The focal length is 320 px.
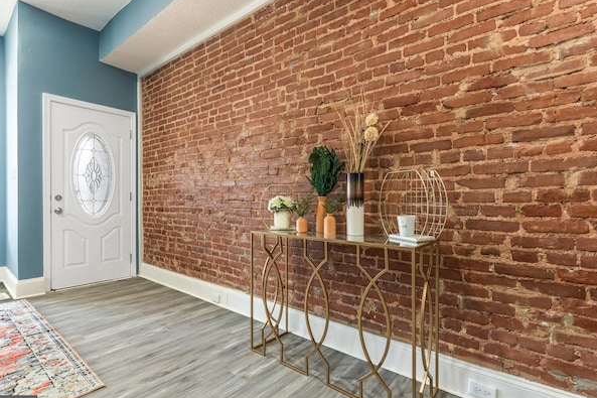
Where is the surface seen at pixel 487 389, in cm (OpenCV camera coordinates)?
(98, 99, 166)

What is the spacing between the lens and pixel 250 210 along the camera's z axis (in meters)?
2.92

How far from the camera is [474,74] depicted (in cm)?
174

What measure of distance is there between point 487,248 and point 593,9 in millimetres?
1171

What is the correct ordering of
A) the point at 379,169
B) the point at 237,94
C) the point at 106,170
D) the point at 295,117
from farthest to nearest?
the point at 106,170
the point at 237,94
the point at 295,117
the point at 379,169

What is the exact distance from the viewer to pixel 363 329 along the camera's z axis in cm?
215

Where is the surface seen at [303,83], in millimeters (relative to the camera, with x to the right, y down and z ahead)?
(36, -912, 2508)

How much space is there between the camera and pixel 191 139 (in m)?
3.57

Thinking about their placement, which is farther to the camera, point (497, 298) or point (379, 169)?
point (379, 169)

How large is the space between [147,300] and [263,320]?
4.53 feet

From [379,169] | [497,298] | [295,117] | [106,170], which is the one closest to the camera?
[497,298]

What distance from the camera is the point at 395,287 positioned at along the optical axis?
2.01 metres

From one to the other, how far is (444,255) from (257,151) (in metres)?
1.74

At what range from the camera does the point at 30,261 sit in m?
3.42

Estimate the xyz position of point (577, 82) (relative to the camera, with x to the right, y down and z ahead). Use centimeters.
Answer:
(126, -53, 148)

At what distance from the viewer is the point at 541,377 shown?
1548 mm

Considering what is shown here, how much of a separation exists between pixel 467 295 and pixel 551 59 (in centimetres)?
123

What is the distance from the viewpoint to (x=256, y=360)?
2111 mm

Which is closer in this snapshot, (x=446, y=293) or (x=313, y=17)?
(x=446, y=293)

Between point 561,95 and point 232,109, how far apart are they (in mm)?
2480

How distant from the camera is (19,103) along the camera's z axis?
11.0 feet

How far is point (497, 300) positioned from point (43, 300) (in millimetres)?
4047
